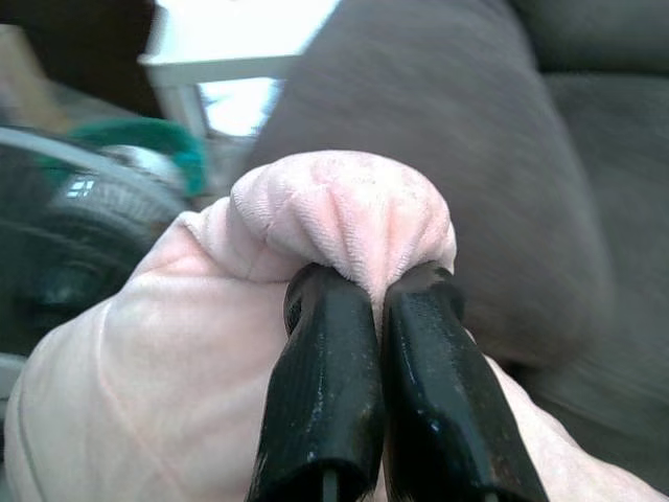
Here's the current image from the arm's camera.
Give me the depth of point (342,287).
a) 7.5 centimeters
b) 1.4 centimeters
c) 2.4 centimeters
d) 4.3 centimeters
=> a) 7.5 centimeters
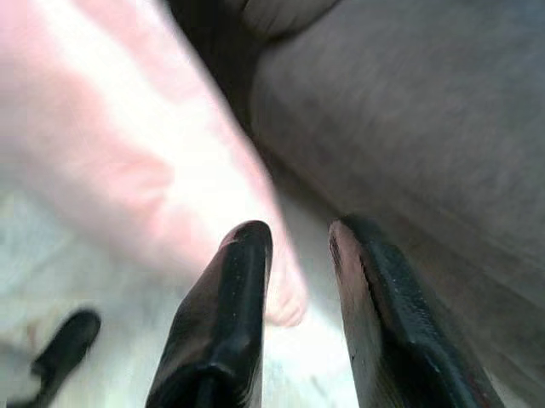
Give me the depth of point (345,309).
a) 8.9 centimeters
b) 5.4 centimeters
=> a) 8.9 centimeters
